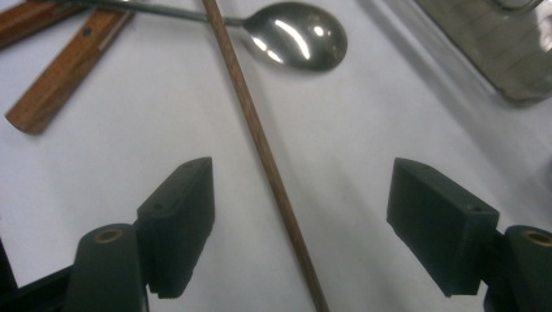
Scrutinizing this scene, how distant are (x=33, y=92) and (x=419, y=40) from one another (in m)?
0.202

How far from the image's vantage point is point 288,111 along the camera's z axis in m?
0.144

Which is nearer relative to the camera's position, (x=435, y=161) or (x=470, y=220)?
(x=470, y=220)

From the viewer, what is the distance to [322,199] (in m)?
0.134

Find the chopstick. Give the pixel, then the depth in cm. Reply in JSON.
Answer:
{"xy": [261, 148], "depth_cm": 14.0}

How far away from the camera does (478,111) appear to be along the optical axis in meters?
0.136

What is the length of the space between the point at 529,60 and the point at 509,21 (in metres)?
0.018

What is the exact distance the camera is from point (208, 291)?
12.9cm

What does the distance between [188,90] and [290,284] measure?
0.359 ft

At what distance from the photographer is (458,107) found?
0.451ft

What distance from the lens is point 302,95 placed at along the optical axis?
14.5cm

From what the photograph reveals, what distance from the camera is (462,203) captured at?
0.223 ft

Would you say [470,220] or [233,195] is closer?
[470,220]

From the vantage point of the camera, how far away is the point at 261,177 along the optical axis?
138mm

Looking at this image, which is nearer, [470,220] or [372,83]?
[470,220]

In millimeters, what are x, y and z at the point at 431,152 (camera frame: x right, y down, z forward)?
(74, -2, 134)

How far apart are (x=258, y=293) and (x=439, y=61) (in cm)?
14.4

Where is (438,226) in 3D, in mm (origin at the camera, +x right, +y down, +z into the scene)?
(43, 19, 74)
